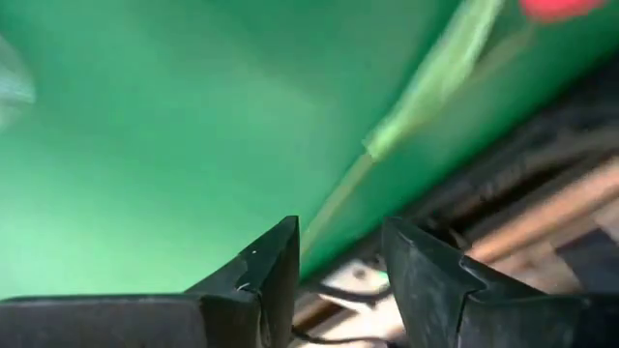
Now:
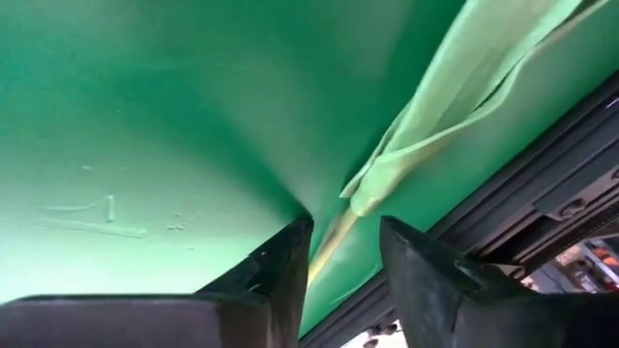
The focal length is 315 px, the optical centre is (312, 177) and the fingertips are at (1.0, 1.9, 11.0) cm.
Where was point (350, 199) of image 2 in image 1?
[367, 147]
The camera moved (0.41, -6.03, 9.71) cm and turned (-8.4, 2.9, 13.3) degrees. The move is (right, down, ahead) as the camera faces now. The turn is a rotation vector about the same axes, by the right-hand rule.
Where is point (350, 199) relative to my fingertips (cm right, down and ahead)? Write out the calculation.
Match in image 1: (367, 147)
Lens distortion: small
Without the rotation = (367, 147) rotated by (8.4, -2.9, -13.3) degrees = (338, 90)
Shift in y = 90 - 199 = -109 px
Pixels from centre = 90 - 177 = -87 px
Depth = (focal length * move down - pixels from centre * move ahead) / shift = (315 * (-6.03) - (-87) * 9.71) / (-109) = (-1899.45 - (-844.77)) / (-109) = -1054.68 / (-109) = 9.7 cm
Right of the camera = (x - centre x) * depth / focal length = (350 - 312) * 9.7 / 315 = 1.2 cm
Down from the camera = (y - centre y) * depth / focal length = (199 - 177) * 9.7 / 315 = 0.7 cm
Offset = (right, down, depth) - fingertips = (1.2, 0.7, 9.7) - (1.0, 1.9, 11.0) = (0.2, -1.2, -1.3) cm
Is that point where the fingertips would close? maybe
